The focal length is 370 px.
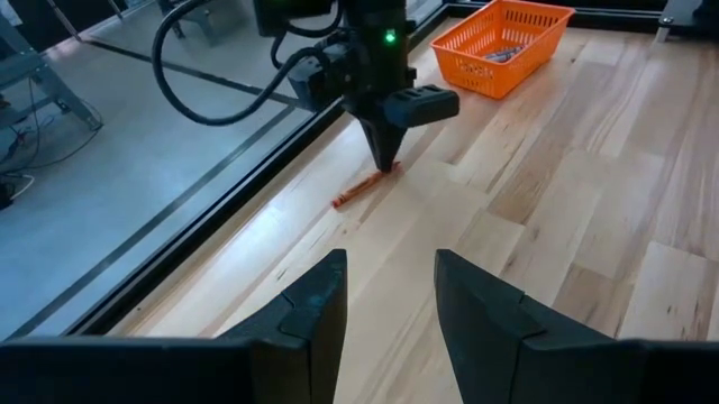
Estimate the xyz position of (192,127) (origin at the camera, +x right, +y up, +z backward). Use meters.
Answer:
(-1.098, 0.504, -2.352)

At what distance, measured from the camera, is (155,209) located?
1.87 m

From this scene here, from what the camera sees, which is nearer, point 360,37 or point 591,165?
point 360,37

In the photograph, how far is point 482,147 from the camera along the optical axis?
403 mm

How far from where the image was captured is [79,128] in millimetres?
2668

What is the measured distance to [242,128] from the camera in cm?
221.9

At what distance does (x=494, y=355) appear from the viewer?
0.07m

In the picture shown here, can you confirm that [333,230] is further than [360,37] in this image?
Yes

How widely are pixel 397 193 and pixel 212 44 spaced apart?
136.16 inches

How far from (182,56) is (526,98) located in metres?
3.48

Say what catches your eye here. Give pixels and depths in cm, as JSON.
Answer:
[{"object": "crayon", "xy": [356, 191], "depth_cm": 39.3}]

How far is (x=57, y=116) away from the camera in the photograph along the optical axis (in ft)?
9.39

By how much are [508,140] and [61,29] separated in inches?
199.39

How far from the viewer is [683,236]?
0.29 meters

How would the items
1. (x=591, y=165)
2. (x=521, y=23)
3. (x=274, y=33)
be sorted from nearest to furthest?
(x=274, y=33)
(x=591, y=165)
(x=521, y=23)

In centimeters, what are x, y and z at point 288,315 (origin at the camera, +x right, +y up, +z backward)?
(-1.3, -2.0, -6.5)

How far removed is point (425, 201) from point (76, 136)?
3114mm

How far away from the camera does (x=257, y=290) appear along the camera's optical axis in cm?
33.7
